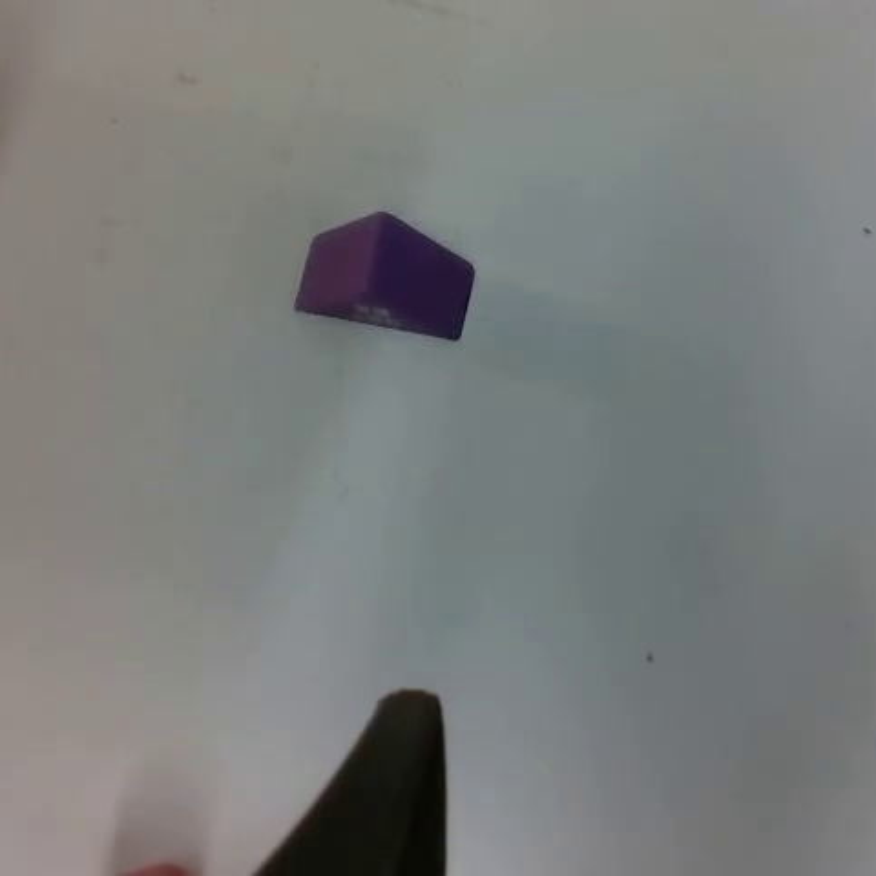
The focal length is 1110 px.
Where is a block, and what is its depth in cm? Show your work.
Pixel: (387, 278)
Edge pixels: (307, 255), (470, 286)
Size in the image = √((470 − 307)² + (286 − 255)²) = 166 px
True size ≈ 5.7 cm
Distance = focal length × true size ÷ size in the image = 1110 × 5.7 ÷ 166 = 38.1 cm
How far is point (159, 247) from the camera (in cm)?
39.4
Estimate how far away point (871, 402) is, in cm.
37.5
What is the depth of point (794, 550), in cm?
36.0
